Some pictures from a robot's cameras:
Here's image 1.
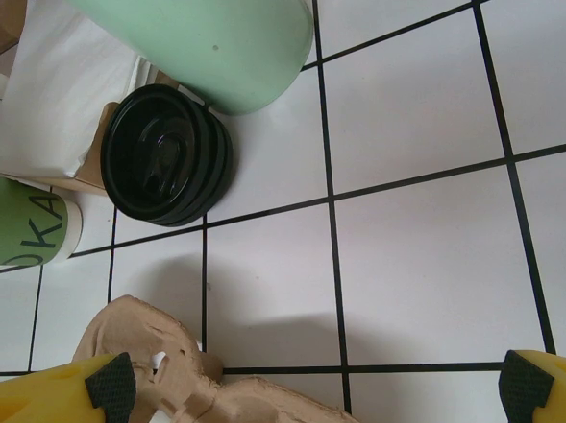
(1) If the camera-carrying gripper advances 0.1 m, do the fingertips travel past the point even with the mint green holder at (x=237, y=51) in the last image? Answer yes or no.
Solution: No.
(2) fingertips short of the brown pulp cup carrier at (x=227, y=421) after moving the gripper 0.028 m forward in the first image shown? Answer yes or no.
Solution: Yes.
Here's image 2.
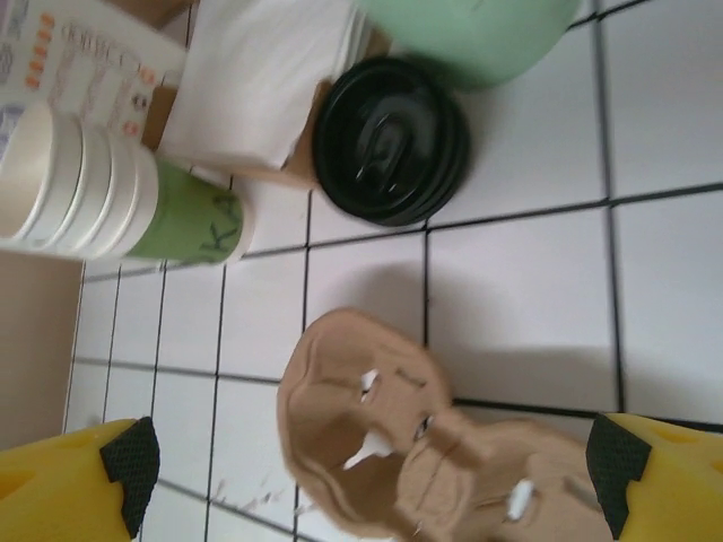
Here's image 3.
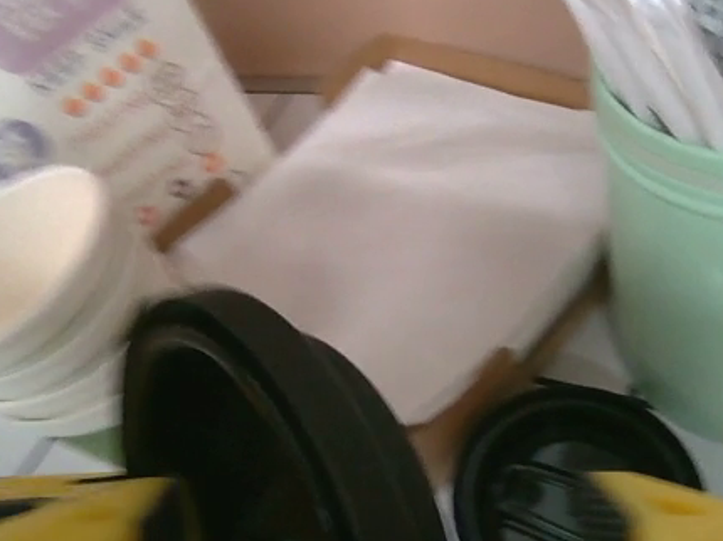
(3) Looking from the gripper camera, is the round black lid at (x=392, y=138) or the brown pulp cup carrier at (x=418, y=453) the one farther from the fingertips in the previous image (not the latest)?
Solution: round black lid
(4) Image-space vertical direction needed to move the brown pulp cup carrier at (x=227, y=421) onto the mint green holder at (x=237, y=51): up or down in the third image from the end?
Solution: up
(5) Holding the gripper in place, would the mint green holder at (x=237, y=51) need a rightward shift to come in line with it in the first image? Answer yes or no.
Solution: Yes.
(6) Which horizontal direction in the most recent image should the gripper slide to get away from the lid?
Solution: left
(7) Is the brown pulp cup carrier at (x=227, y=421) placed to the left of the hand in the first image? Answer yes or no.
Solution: Yes.
